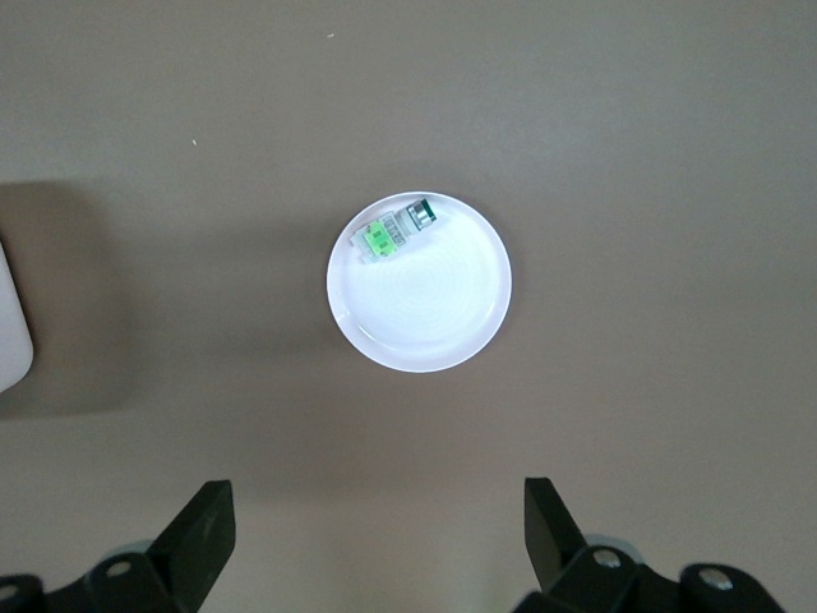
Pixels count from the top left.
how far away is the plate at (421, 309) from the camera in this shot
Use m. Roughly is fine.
0.52 m
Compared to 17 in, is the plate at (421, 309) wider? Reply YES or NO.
NO
